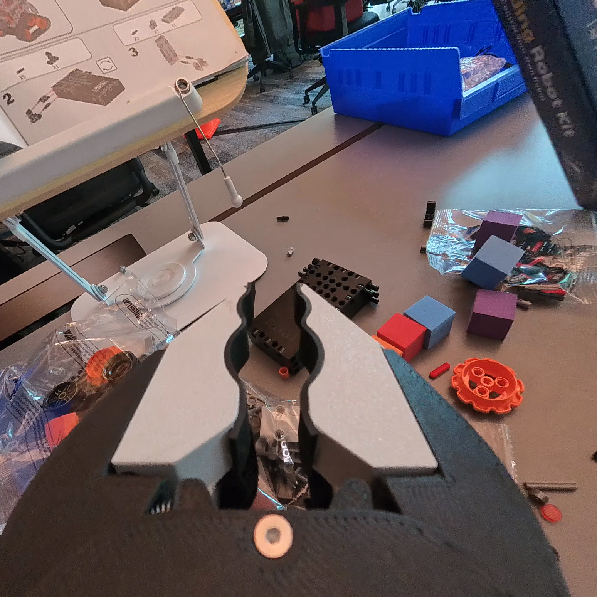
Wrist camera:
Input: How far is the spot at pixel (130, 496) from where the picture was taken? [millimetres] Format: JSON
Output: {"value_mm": 53}
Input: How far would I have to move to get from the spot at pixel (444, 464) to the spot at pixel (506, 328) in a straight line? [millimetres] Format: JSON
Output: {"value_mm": 204}
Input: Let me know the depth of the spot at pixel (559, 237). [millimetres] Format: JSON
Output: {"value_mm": 292}
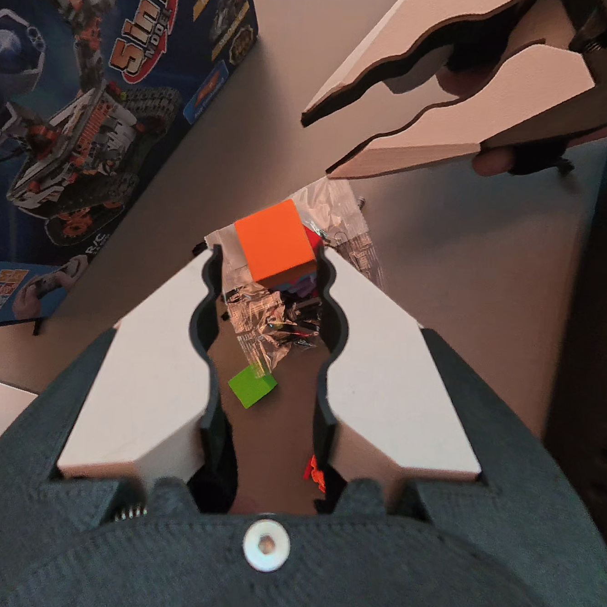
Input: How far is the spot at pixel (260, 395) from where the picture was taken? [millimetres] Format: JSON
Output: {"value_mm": 277}
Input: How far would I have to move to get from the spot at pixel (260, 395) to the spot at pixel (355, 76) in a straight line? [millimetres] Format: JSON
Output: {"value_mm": 212}
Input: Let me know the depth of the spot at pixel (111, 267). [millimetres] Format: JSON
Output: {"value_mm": 316}
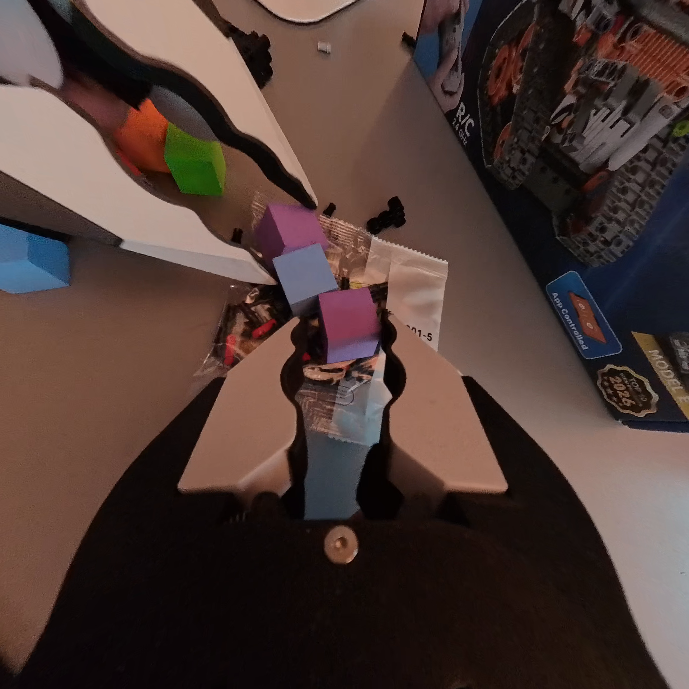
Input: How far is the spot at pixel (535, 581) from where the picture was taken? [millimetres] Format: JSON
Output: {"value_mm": 45}
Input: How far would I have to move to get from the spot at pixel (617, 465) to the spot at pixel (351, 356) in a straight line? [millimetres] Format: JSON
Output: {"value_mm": 173}
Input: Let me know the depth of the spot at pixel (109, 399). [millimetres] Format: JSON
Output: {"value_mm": 142}
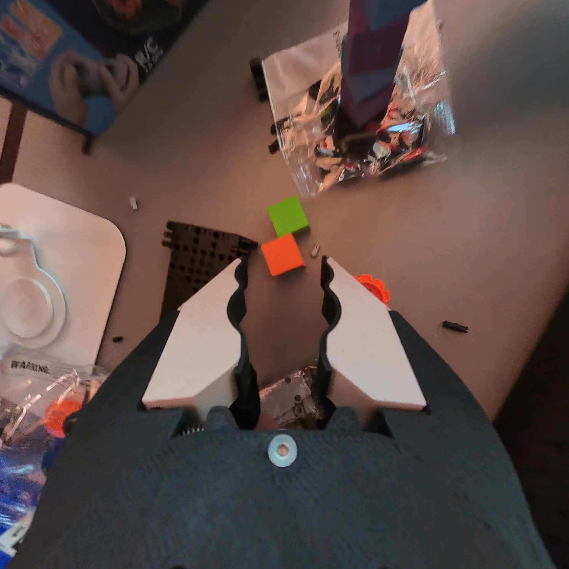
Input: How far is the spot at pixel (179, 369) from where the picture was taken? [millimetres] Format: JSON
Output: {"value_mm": 70}
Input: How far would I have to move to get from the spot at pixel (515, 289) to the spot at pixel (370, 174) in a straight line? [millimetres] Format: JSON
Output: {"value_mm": 138}
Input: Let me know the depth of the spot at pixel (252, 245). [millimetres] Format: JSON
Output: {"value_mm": 206}
